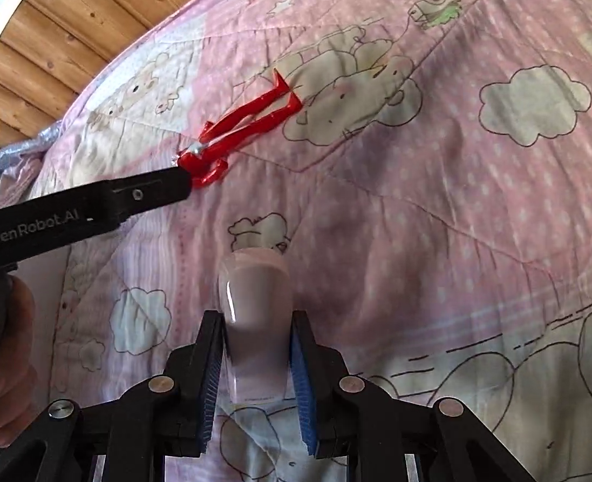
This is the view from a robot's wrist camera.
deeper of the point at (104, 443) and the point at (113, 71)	point at (113, 71)
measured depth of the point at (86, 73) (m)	0.41
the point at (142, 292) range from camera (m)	0.20
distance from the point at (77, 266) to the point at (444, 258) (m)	0.30
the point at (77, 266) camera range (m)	0.27
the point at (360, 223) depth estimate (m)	0.14
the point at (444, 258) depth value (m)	0.12
